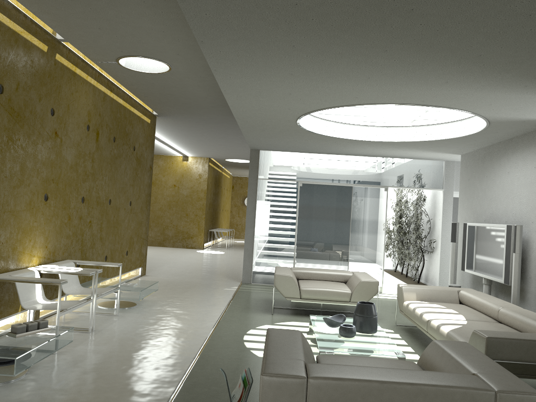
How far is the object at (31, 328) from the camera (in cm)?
388.8
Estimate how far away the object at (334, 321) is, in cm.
519.3
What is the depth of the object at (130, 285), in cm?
643.1
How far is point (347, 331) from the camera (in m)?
4.75
